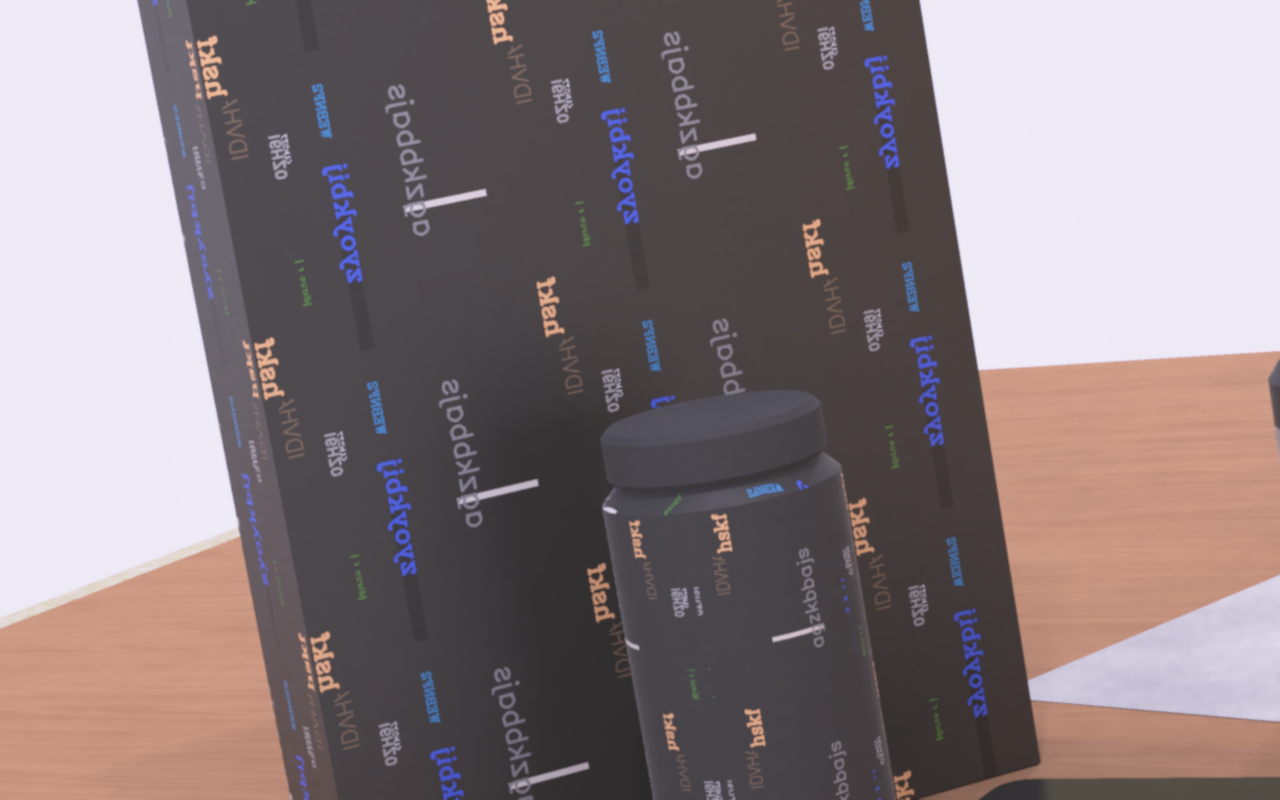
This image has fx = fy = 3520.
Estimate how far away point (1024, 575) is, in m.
1.336
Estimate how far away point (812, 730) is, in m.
0.926
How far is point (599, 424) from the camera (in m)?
1.010
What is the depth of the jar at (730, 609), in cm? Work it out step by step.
Physical size ≈ 6.4 cm
Edge pixels: (623, 627), (860, 588)
Size in pixels = √((860 − 623)² + (627 − 588)²) = 240 px
Distance = focal length × physical size ÷ size in pixels = 3520 × 6.4 ÷ 240 = 93.9 cm
